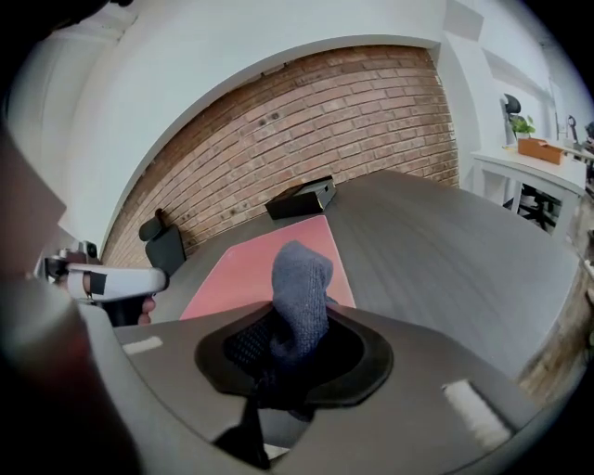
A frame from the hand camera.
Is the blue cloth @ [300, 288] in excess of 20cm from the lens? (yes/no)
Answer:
No.
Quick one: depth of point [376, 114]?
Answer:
52.6cm.
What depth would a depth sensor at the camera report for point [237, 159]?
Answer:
66.6cm.
